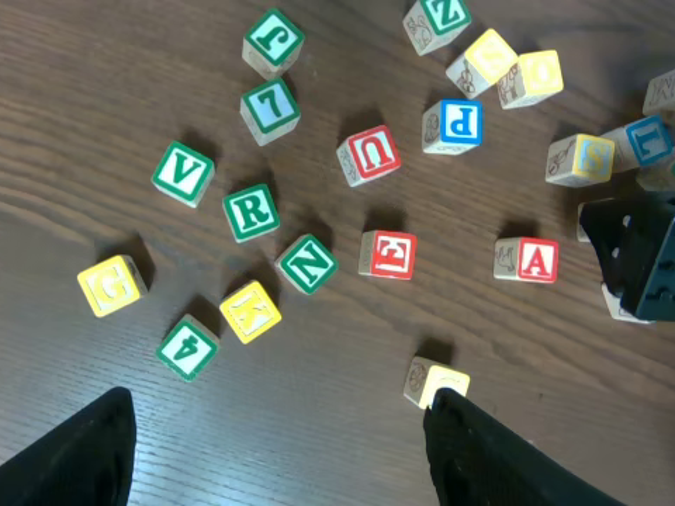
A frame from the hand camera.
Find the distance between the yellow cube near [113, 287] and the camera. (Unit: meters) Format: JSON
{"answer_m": 0.284}
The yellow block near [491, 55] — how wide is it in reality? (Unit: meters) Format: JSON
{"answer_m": 0.029}
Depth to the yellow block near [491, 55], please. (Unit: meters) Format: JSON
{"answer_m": 0.315}
